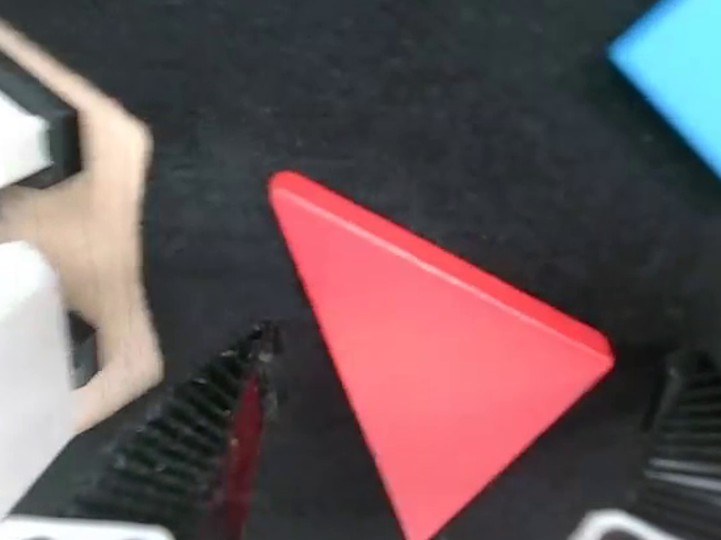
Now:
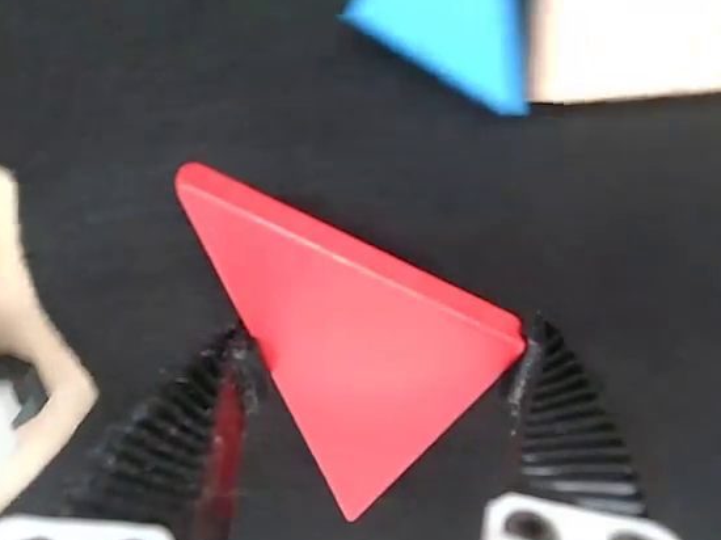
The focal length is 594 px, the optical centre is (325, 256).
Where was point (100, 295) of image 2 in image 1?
[202, 278]
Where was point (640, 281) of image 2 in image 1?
out of view
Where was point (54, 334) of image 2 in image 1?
[137, 304]
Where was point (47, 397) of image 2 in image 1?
[100, 368]
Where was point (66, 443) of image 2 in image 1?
[110, 416]
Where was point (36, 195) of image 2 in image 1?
[168, 158]
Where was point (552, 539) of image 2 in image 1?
on the gripper
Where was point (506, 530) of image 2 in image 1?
on the gripper
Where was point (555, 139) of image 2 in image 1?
out of view
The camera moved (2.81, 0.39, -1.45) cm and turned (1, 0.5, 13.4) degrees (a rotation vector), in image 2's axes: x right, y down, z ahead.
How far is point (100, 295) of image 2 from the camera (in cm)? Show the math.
In image 1: (202, 278)
Lens distortion: small
Corrected for the turn = (202, 278) rotated by (-1, -0.5, -13.4) degrees = (206, 317)
Parallax in x = 206 - 100 = 106 px
Pixels from centre = 206 - 325 = -119 px
Depth = (focal length · move right - pixels from centre · move ahead) / parallax = (594 · 2.81 - (-119) · (-1.45)) / 106 = (1669.14 - 172.55) / 106 = 1496.59 / 106 = 14.1 cm
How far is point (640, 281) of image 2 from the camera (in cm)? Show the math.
In image 1: out of view, so can't triangulate
Depth ≈ 13.1 cm
